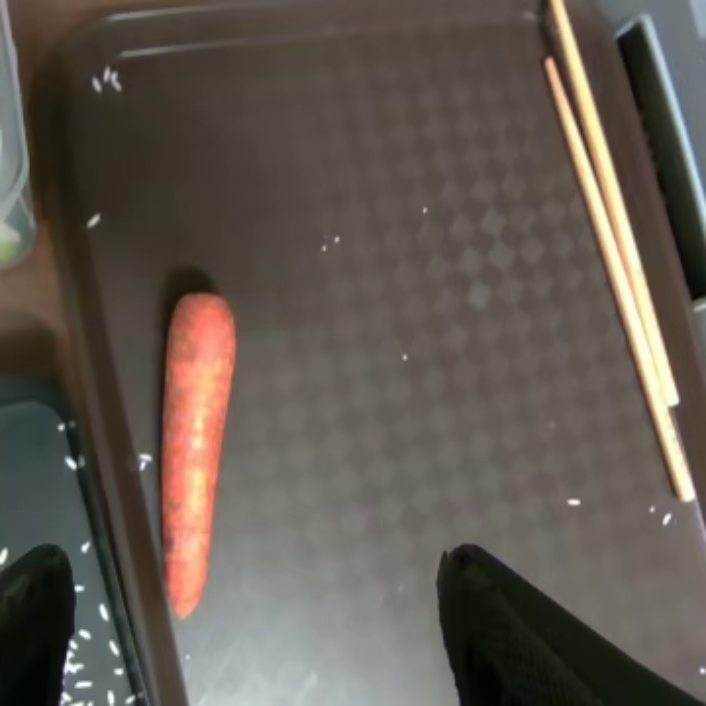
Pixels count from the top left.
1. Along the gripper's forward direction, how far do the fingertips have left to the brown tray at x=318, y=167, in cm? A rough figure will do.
25
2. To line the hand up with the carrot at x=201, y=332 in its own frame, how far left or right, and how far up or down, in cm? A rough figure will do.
2 left, 4 down
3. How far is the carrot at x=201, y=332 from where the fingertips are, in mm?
173
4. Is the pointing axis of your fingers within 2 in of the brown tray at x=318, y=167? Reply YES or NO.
YES
